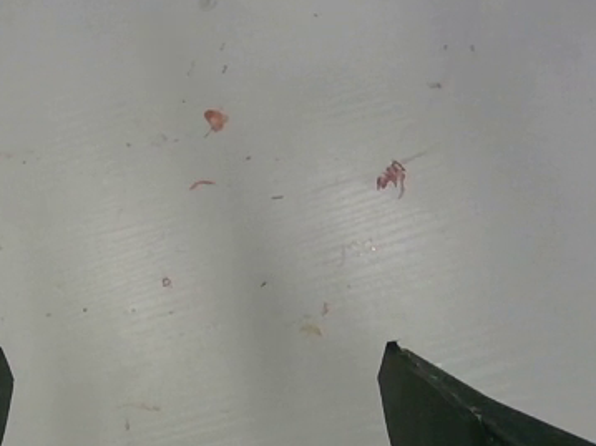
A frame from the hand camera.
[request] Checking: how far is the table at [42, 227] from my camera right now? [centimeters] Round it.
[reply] 32
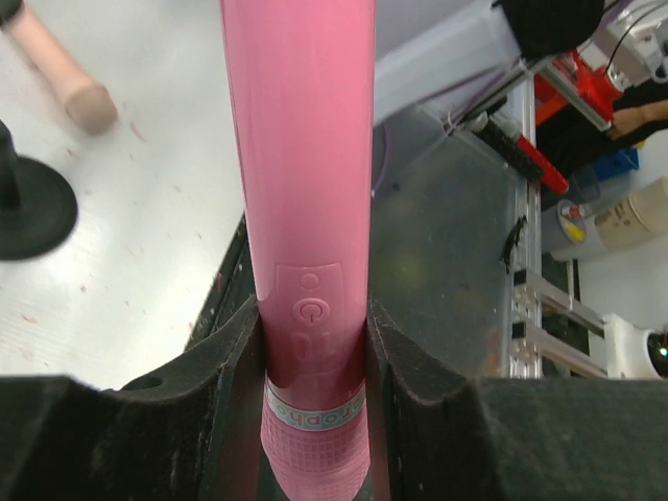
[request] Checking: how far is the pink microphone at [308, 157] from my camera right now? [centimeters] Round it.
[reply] 9
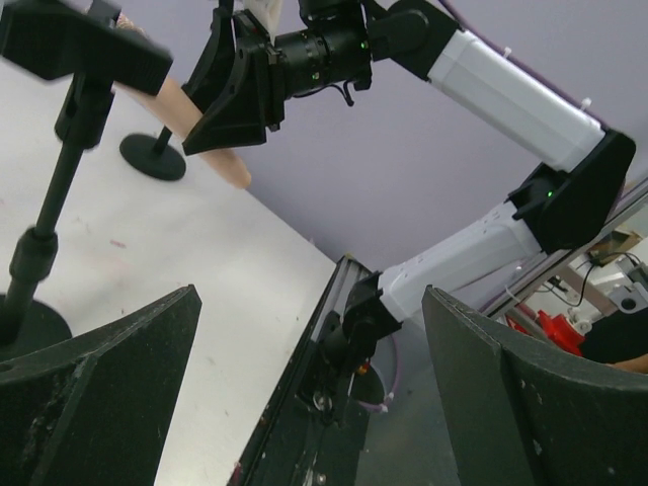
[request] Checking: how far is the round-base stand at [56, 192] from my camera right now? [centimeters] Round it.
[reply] 25
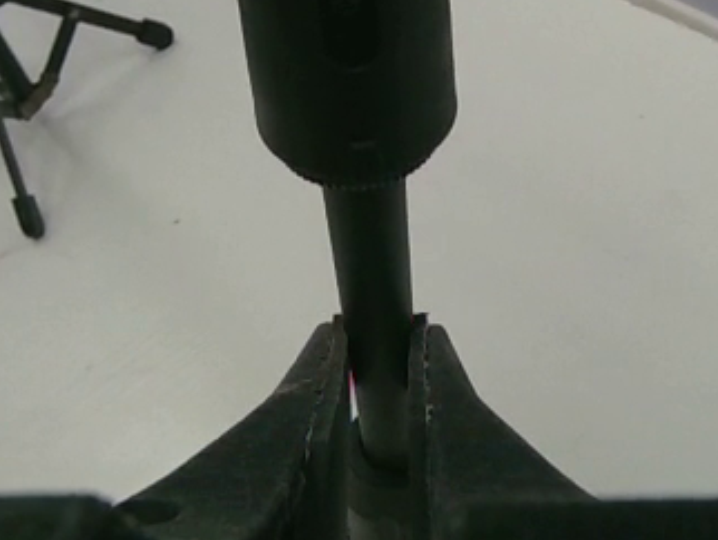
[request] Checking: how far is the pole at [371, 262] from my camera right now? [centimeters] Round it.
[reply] 12
